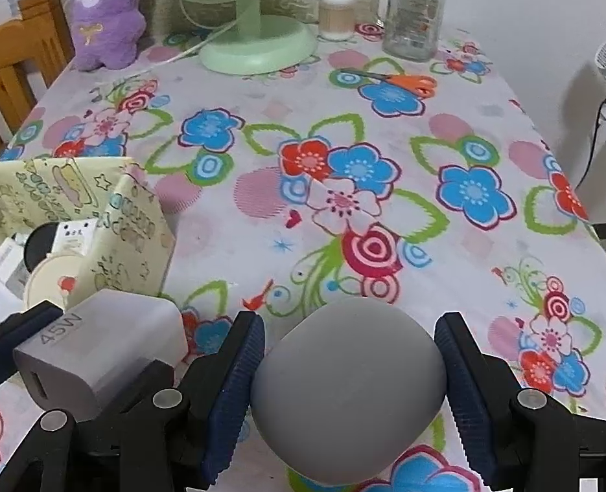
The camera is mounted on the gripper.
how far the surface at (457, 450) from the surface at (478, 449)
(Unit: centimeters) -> 18.7
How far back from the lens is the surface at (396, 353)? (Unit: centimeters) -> 10.3
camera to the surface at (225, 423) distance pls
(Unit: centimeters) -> 8.2
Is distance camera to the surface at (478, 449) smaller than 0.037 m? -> no
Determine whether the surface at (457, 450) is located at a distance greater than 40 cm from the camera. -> no
